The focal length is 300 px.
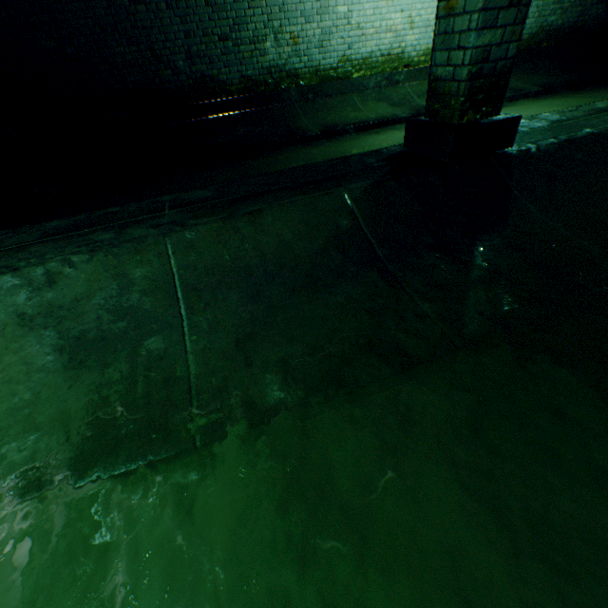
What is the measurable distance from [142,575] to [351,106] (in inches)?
288

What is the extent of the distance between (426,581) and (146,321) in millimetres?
1648

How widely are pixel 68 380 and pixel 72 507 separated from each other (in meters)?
0.58

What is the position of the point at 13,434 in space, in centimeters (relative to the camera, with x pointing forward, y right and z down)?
(133, -127, 57)

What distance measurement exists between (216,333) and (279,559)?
101cm

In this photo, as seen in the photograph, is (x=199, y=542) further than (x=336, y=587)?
Yes

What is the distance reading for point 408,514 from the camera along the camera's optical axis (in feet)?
3.53

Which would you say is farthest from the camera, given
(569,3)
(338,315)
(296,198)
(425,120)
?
(569,3)

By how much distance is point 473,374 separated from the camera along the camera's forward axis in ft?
4.84

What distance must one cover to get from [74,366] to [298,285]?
1.25 m

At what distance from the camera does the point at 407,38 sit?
630 centimetres

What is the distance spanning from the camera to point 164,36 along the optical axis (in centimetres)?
511

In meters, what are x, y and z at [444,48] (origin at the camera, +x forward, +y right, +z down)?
(2.27, 1.05, -1.91)

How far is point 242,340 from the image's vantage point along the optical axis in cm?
159

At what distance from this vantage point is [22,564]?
3.55ft

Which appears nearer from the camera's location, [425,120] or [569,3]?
[425,120]

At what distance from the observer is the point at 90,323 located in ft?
5.51

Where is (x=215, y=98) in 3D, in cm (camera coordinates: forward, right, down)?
(583, -170, -394)

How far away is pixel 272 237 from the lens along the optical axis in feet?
6.53

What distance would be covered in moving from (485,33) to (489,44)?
8 cm

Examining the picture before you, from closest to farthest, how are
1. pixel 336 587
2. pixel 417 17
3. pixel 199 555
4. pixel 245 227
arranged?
pixel 336 587, pixel 199 555, pixel 245 227, pixel 417 17

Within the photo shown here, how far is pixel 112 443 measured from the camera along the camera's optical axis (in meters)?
1.26

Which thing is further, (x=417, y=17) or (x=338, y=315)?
(x=417, y=17)
